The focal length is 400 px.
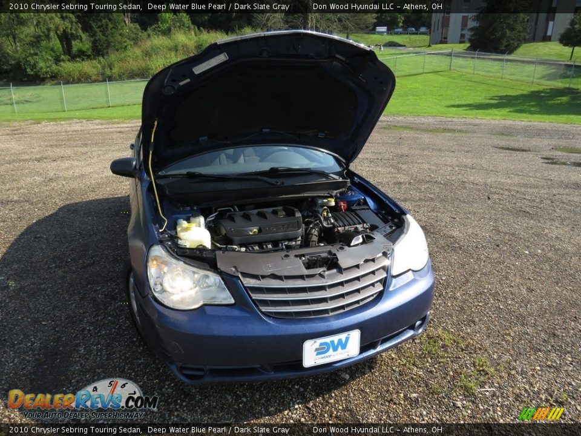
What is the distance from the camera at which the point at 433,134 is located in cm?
1202

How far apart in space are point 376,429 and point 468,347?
1.01 meters

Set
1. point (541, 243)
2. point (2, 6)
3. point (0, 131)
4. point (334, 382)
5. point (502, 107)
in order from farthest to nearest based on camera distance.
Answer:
1. point (2, 6)
2. point (502, 107)
3. point (0, 131)
4. point (541, 243)
5. point (334, 382)

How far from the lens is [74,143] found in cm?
1052

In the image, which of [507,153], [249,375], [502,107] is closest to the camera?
[249,375]

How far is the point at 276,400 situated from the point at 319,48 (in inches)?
88.6

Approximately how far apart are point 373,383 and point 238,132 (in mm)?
2112

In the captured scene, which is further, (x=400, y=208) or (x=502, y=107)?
(x=502, y=107)

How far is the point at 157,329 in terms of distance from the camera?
6.63 feet

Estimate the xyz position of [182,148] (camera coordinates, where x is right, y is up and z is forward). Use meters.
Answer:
(-0.85, 0.55, 3.14)

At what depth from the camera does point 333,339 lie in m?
2.03

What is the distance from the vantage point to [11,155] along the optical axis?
8875mm

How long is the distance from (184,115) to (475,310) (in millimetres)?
2711

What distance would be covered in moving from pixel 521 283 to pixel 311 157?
2.23 m

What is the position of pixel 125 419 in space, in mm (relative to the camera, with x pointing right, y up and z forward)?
(-883, -1078, 2133)

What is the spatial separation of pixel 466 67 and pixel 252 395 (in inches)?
1312

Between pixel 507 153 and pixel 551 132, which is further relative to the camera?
pixel 551 132

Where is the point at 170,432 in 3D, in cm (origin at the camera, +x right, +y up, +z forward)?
(-62, -111, 206)

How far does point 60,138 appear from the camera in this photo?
1136cm

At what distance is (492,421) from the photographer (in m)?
2.15

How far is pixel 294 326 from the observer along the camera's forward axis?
1.99 meters

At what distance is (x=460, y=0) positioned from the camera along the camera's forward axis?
58156 mm
